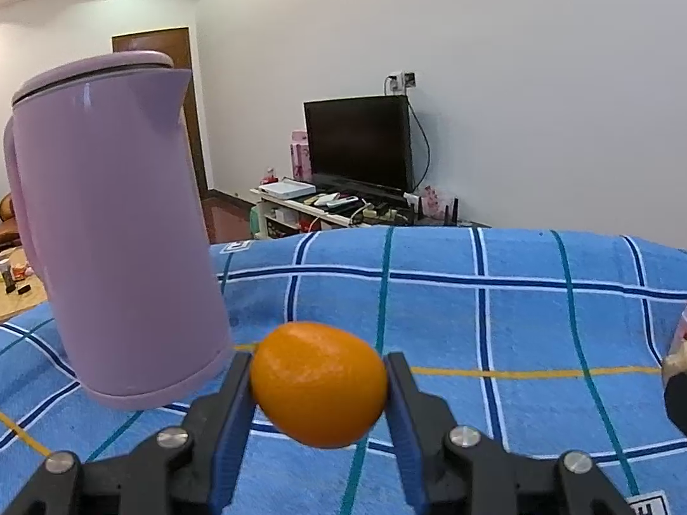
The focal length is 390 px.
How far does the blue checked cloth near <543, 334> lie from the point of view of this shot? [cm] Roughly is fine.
~26 cm
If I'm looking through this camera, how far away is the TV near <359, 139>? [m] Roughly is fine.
~1.85 m
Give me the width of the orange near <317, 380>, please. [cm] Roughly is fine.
~4 cm
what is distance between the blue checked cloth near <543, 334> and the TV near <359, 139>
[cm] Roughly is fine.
~173 cm
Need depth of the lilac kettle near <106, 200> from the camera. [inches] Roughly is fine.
~8 in
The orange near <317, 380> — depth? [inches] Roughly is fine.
~4 in
